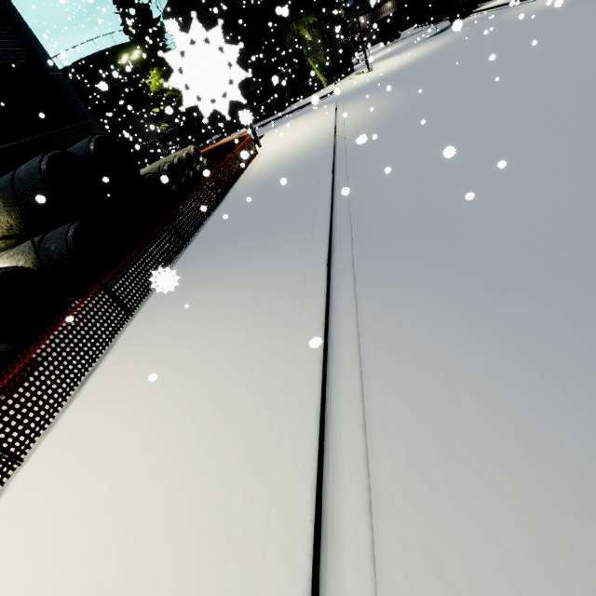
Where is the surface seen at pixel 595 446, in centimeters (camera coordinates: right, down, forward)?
(220, 110, 220)

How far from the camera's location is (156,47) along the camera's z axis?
101ft

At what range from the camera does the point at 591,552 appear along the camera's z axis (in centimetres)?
183

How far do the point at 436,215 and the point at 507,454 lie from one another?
414cm

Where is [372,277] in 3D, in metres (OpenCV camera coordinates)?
(1.18, -0.33, 4.73)

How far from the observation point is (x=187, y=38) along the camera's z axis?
1.33ft

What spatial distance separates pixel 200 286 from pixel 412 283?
4.22 m

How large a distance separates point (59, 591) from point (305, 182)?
360 inches

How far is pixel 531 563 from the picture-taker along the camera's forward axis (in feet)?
6.20

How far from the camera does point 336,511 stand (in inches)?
96.0

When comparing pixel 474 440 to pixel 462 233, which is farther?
pixel 462 233

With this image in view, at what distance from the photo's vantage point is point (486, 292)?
11.9ft

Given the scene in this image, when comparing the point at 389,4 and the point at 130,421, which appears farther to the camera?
the point at 389,4

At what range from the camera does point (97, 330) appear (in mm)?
5637

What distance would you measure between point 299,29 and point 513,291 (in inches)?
1423

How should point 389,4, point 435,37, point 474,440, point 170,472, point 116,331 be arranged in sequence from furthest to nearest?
point 389,4
point 435,37
point 116,331
point 170,472
point 474,440

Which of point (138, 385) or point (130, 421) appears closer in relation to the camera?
point (130, 421)

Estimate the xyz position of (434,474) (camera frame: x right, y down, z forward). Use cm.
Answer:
(112, 145, 245)

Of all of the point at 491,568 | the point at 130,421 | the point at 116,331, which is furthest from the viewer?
the point at 116,331

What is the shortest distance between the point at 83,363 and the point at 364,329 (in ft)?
16.1

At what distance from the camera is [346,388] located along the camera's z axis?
3.28 m

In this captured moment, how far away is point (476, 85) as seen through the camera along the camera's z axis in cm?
1086

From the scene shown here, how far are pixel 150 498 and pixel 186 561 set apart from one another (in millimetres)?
801
